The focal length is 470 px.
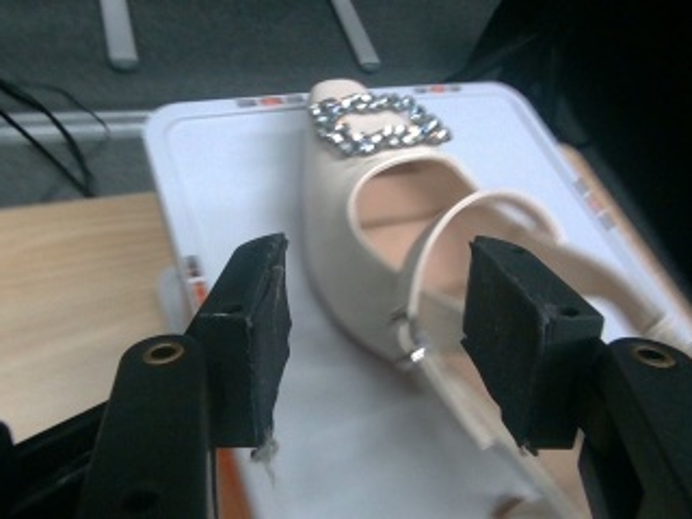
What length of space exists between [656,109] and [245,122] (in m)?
1.182

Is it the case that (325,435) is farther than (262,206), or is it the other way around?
(262,206)

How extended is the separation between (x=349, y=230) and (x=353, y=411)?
0.228 ft

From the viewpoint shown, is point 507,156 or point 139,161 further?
point 139,161

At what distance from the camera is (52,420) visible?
289 mm

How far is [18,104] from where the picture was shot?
1.094m

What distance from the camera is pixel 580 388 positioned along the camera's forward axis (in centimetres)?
7.5

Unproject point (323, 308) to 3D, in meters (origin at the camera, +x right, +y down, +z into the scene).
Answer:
(-0.010, 0.020, 0.197)

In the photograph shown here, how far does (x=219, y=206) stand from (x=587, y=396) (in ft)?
0.542

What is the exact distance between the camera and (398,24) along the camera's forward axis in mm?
1710

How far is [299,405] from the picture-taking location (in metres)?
0.176

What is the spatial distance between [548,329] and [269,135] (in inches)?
7.33

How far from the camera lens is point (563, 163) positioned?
0.291 m

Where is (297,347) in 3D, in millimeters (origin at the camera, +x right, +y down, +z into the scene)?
(-19, 35, 186)

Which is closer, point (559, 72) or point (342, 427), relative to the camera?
point (342, 427)

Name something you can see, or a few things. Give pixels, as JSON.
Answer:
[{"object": "shoe", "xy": [386, 232]}]

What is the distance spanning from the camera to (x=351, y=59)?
5.092ft

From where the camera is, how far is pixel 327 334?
0.631 feet
